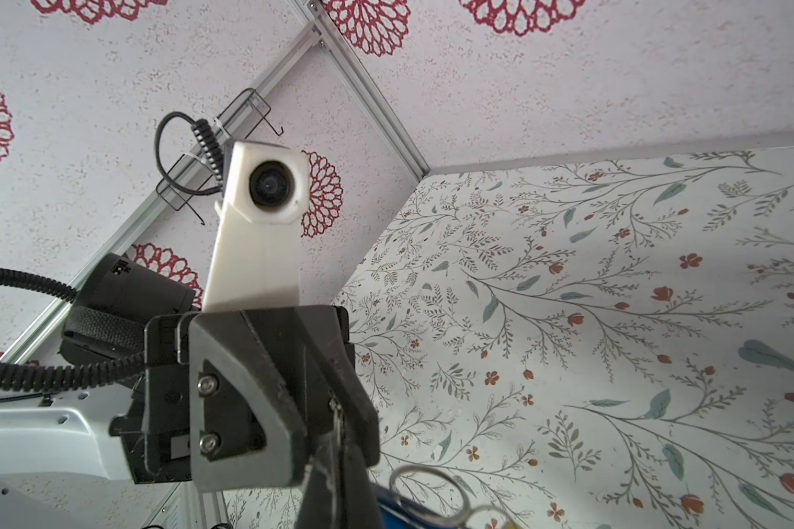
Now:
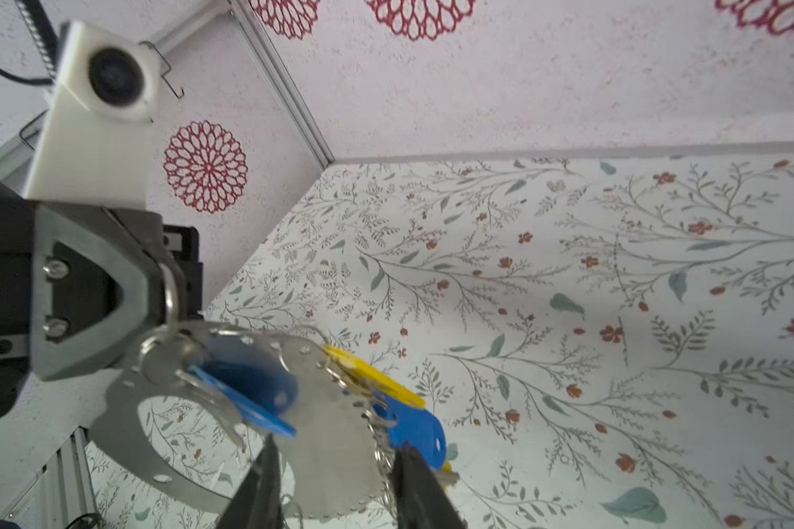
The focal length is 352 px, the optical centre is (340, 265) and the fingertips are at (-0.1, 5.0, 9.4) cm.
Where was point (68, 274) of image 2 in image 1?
[216, 390]
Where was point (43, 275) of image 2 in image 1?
[197, 390]
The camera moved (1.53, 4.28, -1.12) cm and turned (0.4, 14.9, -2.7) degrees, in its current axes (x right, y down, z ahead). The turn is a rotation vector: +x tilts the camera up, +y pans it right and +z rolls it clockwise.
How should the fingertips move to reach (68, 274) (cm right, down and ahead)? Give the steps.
Same point in image 1: (216, 390)
Lens distortion: small
With the camera's turn undone = (216, 390) rotated by (-0.4, -14.9, 2.7) degrees = (92, 402)
Disparity in y = 402 - 274 = 128 px
Pixels from centre = 402 - 265 = 137 px
Depth = (focal length * move down - pixels from centre * move ahead) / disparity = (352 * 4.28 - 137 * (-1.12)) / 128 = (1506.56 - (-153.44)) / 128 = 1660 / 128 = 13.0 cm
Right of the camera = (x - centre x) * depth / focal length = (68 - 340) * 13.0 / 352 = -10.0 cm
Down from the camera = (y - centre y) * depth / focal length = (274 - 265) * 13.0 / 352 = 0.3 cm
Offset = (right, down, depth) - fingertips = (-10.0, 0.3, 13.0) - (-0.1, 5.0, 9.4) = (-9.9, -4.7, 3.6) cm
Would the fingertips close on that exact spot? no
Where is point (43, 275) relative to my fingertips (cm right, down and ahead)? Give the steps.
Same point in image 1: (197, 390)
Lens distortion: small
With the camera's turn undone = (197, 390) rotated by (-0.4, -14.9, 2.7) degrees = (67, 403)
Disparity in y = 403 - 275 = 128 px
Pixels from centre = 403 - 265 = 138 px
Depth = (focal length * move down - pixels from centre * move ahead) / disparity = (352 * 4.28 - 138 * (-1.12)) / 128 = (1506.56 - (-154.56)) / 128 = 1661.12 / 128 = 13.0 cm
Right of the camera = (x - centre x) * depth / focal length = (43 - 340) * 13.0 / 352 = -11.0 cm
Down from the camera = (y - centre y) * depth / focal length = (275 - 265) * 13.0 / 352 = 0.4 cm
Offset = (right, down, depth) - fingertips = (-11.0, 0.4, 13.0) - (-0.1, 5.0, 9.4) = (-10.9, -4.6, 3.6) cm
Would the fingertips close on that exact spot? no
